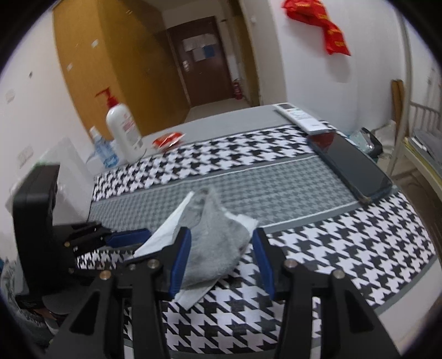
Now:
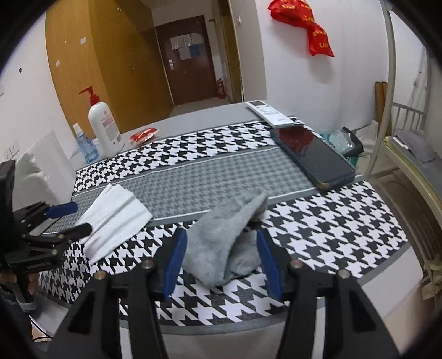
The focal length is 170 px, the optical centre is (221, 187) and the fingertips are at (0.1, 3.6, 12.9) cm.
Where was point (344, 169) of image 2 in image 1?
[383, 182]
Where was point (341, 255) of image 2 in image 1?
[382, 272]
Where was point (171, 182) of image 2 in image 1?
[206, 195]
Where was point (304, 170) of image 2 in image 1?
[346, 182]
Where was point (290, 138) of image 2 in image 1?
[327, 146]
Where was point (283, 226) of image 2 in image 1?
[331, 245]
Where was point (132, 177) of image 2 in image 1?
[160, 188]
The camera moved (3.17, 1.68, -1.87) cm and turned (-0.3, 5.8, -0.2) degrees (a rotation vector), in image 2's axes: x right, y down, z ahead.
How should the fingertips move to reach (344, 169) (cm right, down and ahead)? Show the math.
Same point in image 1: (383, 182)
Lens distortion: too large to triangulate
Estimated depth ≈ 19.3 cm
Right of the camera ≈ 17.4 cm
Down from the camera ≈ -2.6 cm
From the fingertips = (right, down, depth) - fingertips = (17.4, -2.6, 19.3) - (0.1, 3.6, 12.9) = (17.3, -6.2, 6.4) cm
Between the fingers? no
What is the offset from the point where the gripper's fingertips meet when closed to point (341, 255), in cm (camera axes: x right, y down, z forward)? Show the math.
Same point in image 1: (382, 272)
Lens distortion: too large to triangulate
Estimated depth ≈ 12.8 cm
Right of the camera ≈ 12.0 cm
Down from the camera ≈ 6.8 cm
From the fingertips = (right, down, depth) - fingertips = (12.0, 6.8, 12.8) - (0.1, 3.6, 12.9) = (11.9, 3.2, -0.1) cm
Between the fingers? no
